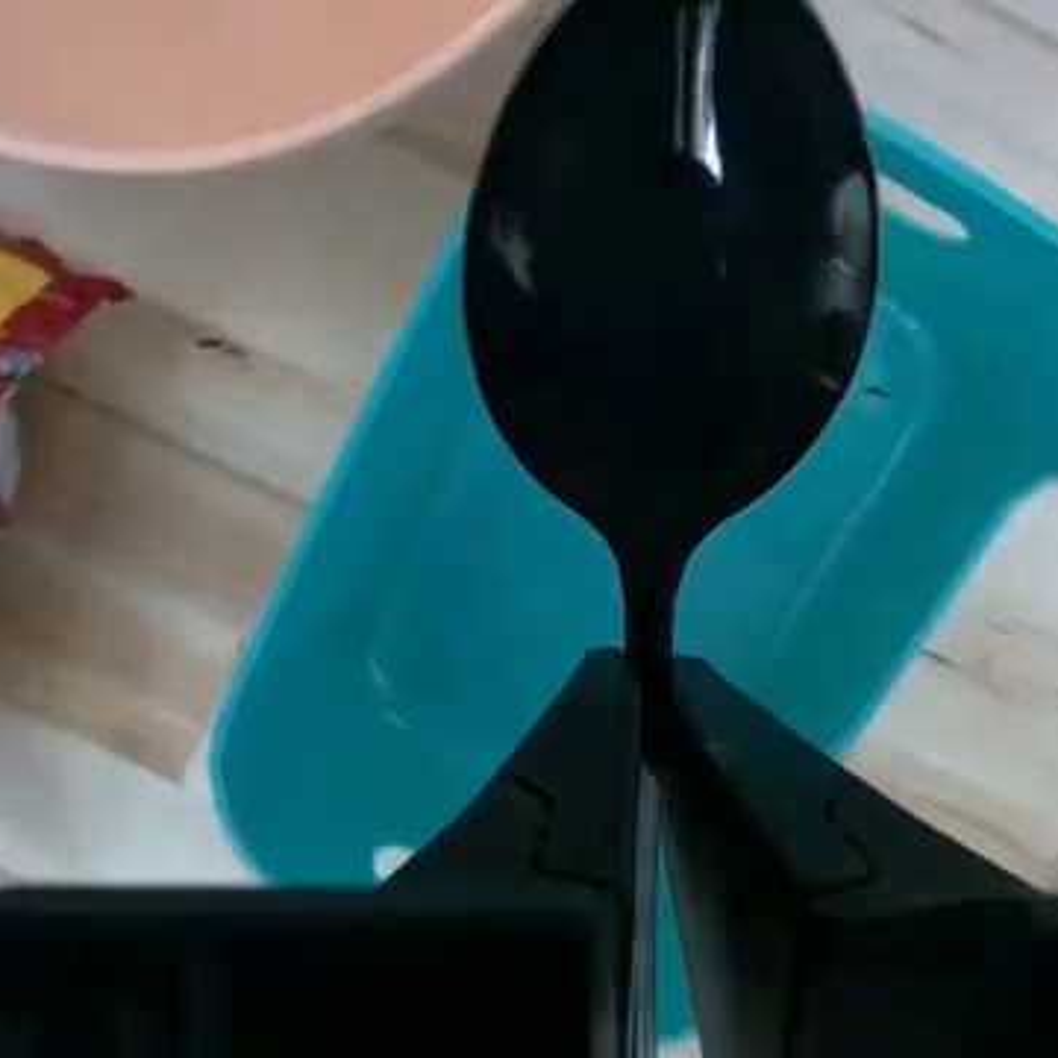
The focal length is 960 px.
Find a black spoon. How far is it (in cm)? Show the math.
Pixel: (668, 251)
Opposite edges: (474, 358), (856, 358)
Size in pixels = 856 - 474 = 382 px
True size: about 3.8 cm
Distance from the camera = focal length * true size / size in pixels = 960 * 3.8 / 382 = 9.5 cm
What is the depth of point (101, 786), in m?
0.231
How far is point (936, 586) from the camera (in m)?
0.171
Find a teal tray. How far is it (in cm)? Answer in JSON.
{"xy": [448, 598], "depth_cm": 21.1}
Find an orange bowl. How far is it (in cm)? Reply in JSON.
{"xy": [121, 86], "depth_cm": 13.8}
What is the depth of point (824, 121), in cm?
9.0
